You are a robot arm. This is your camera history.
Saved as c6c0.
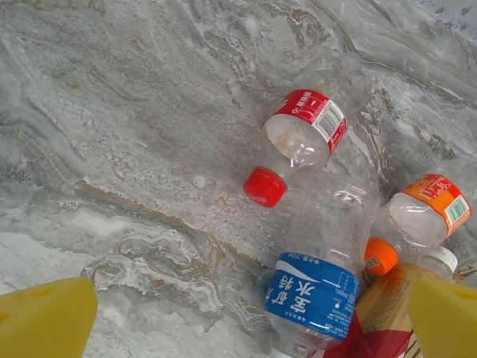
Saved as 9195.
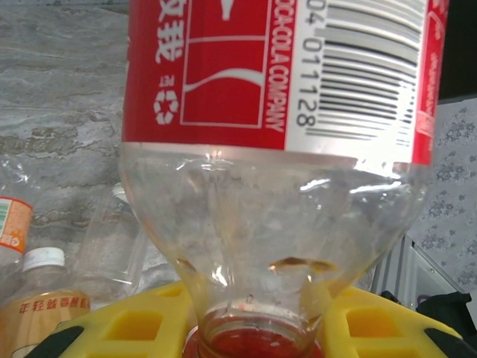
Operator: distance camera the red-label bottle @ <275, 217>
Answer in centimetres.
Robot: Around 5.7 cm.
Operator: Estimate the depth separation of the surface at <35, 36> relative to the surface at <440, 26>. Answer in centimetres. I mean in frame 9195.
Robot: Around 39.3 cm.
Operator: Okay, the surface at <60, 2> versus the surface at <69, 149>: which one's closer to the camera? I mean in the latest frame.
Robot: The surface at <69, 149>.
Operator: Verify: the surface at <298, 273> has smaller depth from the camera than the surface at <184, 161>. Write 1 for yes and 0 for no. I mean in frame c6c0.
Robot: 1
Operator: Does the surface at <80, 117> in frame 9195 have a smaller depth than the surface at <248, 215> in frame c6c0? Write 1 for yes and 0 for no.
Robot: 0
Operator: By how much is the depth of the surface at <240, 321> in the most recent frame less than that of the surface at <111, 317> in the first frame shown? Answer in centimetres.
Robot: 15.8 cm.
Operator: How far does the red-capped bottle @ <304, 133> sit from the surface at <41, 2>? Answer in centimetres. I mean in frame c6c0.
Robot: Around 22.6 cm.
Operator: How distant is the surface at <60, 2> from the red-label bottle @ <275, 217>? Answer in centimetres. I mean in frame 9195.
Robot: Around 65.9 cm.
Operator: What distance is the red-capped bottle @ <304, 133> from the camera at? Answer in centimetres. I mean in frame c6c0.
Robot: Around 23.6 cm.
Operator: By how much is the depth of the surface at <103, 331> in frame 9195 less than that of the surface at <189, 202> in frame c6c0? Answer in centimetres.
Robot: 19.3 cm.
